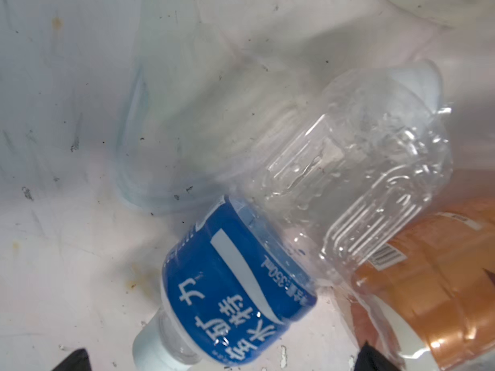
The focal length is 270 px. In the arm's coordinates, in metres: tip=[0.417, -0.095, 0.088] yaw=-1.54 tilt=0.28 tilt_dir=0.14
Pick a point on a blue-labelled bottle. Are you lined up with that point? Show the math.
Blue-labelled bottle: pixel (238, 290)
Where the gripper would land: (220, 335)
Error right in the picture ≈ 0.008 m
Error up in the picture ≈ 0.017 m
Picture right, in the arm's axes = (cos(yaw), sin(yaw)) = (cos(-1.54), sin(-1.54)) = (0.031, -1.000)
Picture up, in the arm's axes = (-sin(yaw), cos(yaw)) = (1.000, 0.031)
Move = error right × picture right + error up × picture up = 0.008 × (0.031, -1.000) + 0.017 × (1.000, 0.031) = (0.017, -0.007) m
Target = tip + move = (0.417, -0.095) + (0.017, -0.007) = (0.434, -0.102) m
Length of the move = √(0.017² + (-0.007)²) = 0.018 m
Lined up (within 0.02 m)? 0.018 < 0.02, so yes
